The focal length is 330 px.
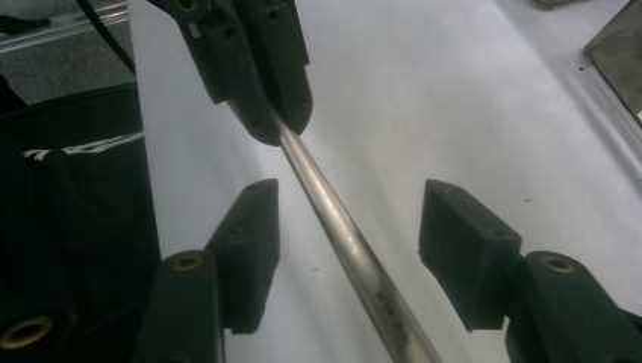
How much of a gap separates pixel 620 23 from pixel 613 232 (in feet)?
0.375

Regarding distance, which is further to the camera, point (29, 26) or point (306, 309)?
point (29, 26)

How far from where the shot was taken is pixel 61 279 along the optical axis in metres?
0.187

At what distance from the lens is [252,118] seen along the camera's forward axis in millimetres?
101

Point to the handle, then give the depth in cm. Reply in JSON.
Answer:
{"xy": [341, 227], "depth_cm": 10.4}

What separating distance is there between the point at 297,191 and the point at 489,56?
149mm

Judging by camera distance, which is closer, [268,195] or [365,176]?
[268,195]

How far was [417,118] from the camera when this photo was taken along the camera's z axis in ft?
0.622

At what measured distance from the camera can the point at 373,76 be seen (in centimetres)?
20.1

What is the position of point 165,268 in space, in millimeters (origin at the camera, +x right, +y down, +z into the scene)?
(-31, 17, 66)

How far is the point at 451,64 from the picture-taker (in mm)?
203

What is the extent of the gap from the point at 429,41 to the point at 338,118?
0.083 meters

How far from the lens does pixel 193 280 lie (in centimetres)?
6.2

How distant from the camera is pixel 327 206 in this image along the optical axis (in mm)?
106

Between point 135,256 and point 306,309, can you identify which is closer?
point 306,309

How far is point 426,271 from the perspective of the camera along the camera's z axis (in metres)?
0.159

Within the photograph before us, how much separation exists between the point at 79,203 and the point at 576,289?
0.245 m

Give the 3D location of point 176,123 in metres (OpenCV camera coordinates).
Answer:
(-0.083, -0.035, 0.191)
